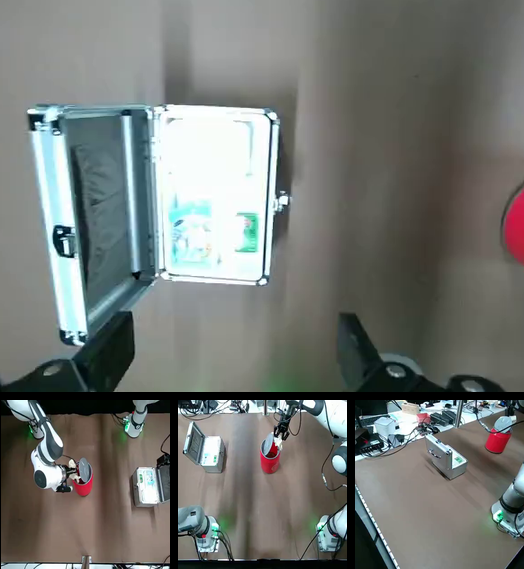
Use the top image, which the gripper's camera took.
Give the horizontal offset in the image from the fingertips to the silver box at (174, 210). The side-to-side move that centers the gripper on the silver box at (174, 210) is 117 millimetres to the left.
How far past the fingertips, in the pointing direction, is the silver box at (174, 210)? Along the tool axis, the silver box at (174, 210) sits beyond the tool tip by 354 millimetres.
